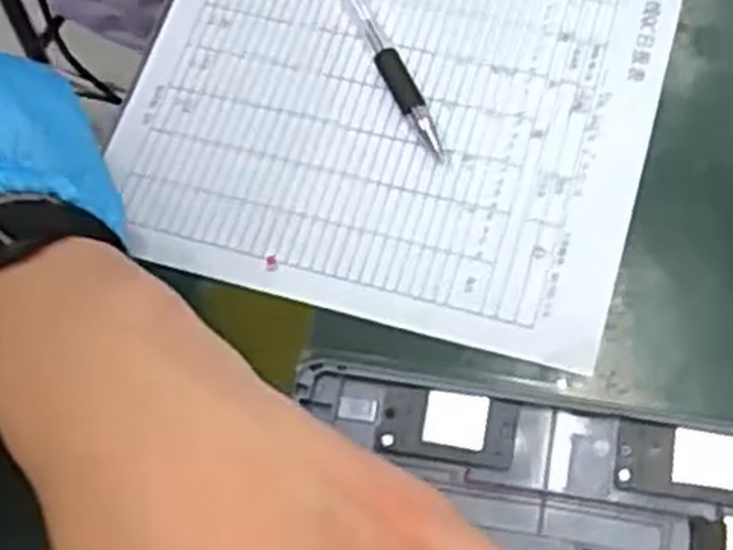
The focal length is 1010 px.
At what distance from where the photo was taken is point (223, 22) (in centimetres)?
43.6

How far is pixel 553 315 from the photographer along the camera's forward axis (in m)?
0.368

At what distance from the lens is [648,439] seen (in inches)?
10.56

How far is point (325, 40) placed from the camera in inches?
16.72

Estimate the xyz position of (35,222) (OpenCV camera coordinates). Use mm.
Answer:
(-90, -15, 285)

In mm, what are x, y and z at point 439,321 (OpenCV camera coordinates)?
(28, 17, 375)

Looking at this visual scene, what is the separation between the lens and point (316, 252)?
39.1 centimetres

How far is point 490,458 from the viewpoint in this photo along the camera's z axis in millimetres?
273

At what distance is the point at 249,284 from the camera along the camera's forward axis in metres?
0.390

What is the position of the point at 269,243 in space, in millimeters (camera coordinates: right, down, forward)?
(-36, -12, 395)

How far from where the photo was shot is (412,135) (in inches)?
15.78

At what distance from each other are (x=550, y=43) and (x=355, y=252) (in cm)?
11.9

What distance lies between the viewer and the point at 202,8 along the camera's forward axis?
0.436m

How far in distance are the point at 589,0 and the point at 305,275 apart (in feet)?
0.544
